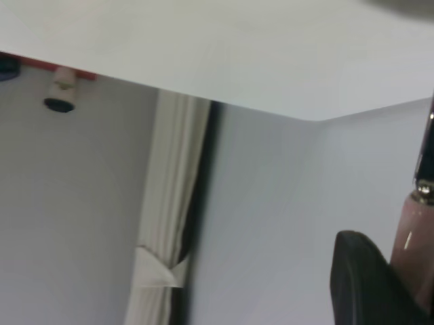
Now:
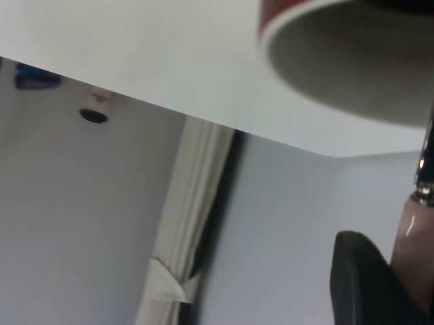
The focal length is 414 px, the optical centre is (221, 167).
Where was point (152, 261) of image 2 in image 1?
[137, 249]
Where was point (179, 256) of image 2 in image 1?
[165, 242]
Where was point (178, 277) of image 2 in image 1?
[166, 262]
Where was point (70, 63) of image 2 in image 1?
[28, 40]
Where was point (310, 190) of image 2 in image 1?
[296, 159]
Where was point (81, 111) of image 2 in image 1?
[45, 101]
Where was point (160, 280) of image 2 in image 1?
[148, 268]
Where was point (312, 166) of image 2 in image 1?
[295, 134]
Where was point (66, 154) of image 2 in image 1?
[34, 148]
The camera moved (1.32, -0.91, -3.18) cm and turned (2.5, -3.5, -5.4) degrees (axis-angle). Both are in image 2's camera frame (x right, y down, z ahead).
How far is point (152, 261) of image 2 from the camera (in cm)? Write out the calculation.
In image 1: (137, 249)
Lens distortion: small
Without the rotation = (137, 249) rotated by (-2.5, 3.5, 5.4) degrees = (154, 260)
Parallax in x = 154 - 152 = 2 px, too small to triangulate
Depth by eye ≈ 112.2 cm
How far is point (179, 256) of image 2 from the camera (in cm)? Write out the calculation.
In image 1: (165, 242)
Lens distortion: small
Without the rotation = (165, 242) rotated by (-2.5, 3.5, 5.4) degrees = (183, 256)
Parallax in x = 183 - 179 = 4 px, too small to triangulate
Depth by eye ≈ 107.2 cm
